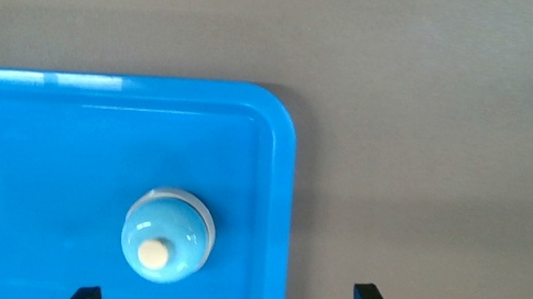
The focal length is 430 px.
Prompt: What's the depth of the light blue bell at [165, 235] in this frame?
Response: 0.275 metres

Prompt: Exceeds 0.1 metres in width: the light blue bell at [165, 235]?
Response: No

